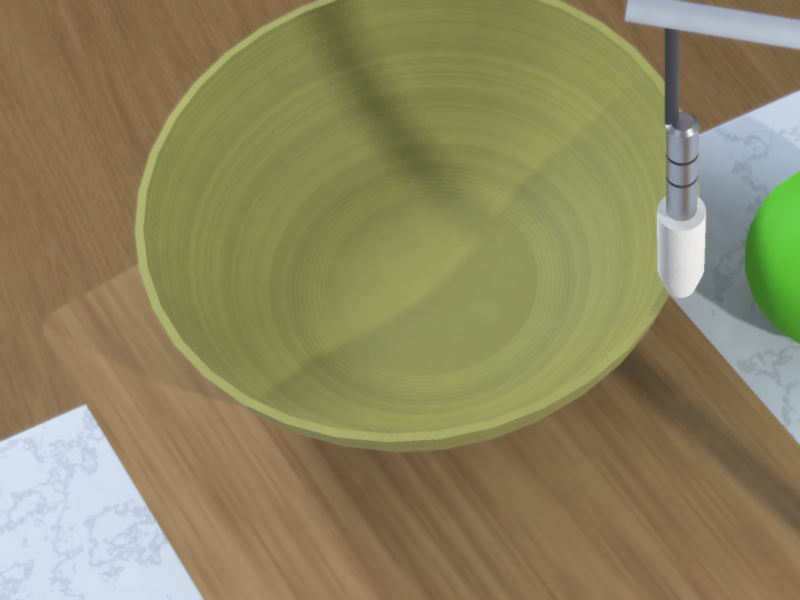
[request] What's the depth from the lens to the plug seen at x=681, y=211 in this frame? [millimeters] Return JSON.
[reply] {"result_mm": 372}
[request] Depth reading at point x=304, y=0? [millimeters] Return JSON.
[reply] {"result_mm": 1604}
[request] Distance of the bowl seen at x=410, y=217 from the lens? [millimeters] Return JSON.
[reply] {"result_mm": 699}
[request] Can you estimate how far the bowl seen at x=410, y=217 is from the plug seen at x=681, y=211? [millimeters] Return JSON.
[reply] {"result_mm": 332}
